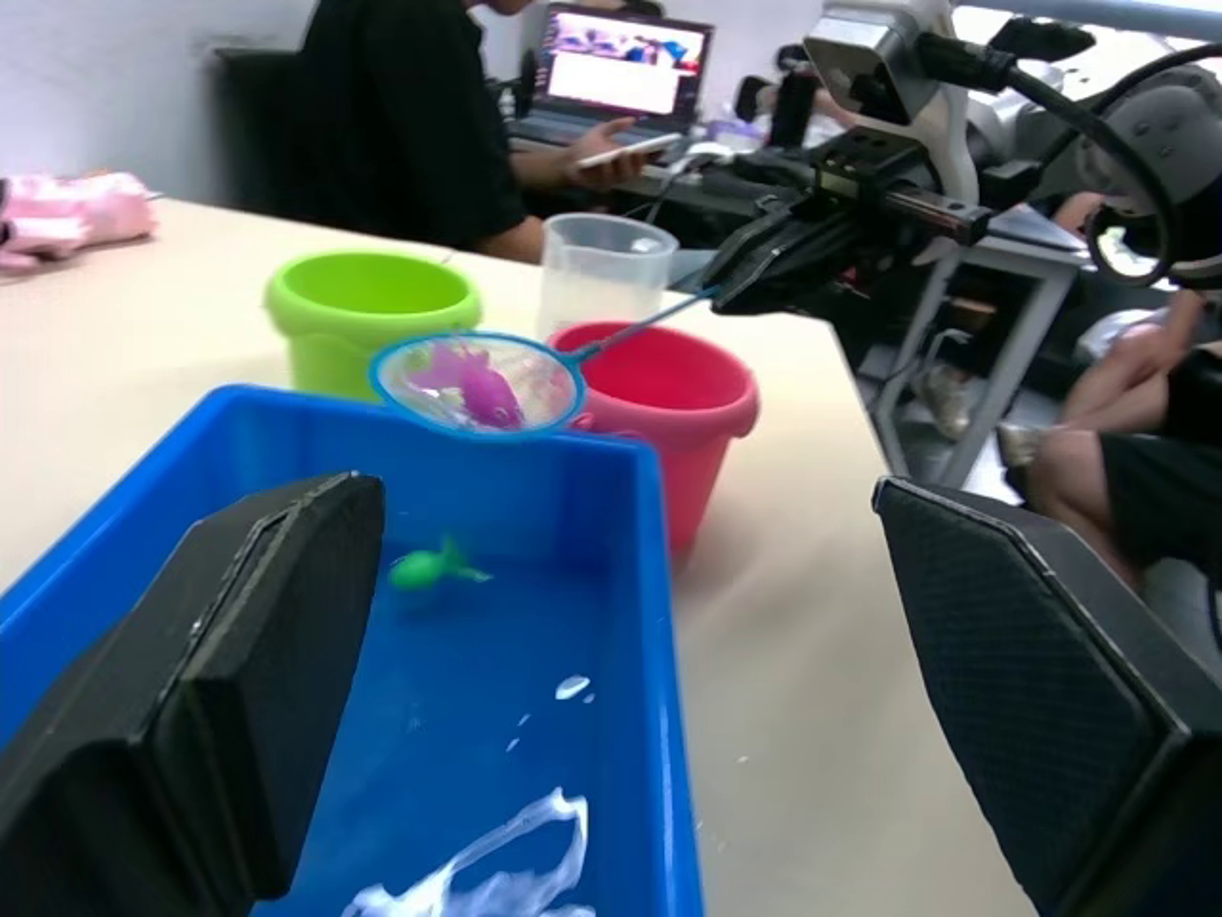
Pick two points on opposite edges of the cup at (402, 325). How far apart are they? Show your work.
Real span ≈ 9.4 cm
Edges: (277, 325), (474, 325)
Apparent span = 474 - 277 = 197 px
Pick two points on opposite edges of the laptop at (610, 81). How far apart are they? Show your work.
Real span ≈ 29.2 cm
Edges: (536, 70), (698, 95)
Apparent span = √((698 - 536)² + (95 - 70)²) = 164 px
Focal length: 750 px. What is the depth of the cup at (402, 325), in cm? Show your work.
Distance from the camera = focal length · real span / apparent span = 750 · 9.4 / 197 = 35.8 cm
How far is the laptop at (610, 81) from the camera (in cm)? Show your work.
Distance from the camera = focal length · real span / apparent span = 750 · 29.2 / 164 = 133.5 cm
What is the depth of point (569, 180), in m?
1.108
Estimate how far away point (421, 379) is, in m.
0.299
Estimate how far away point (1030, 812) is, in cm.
6.9
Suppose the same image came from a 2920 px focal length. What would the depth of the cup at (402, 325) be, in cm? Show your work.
Distance from the camera = focal length · real span / apparent span = 2920 · 9.4 / 197 = 139.3 cm
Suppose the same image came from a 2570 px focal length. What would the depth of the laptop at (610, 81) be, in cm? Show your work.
Distance from the camera = focal length · real span / apparent span = 2570 · 29.2 / 164 = 457.6 cm
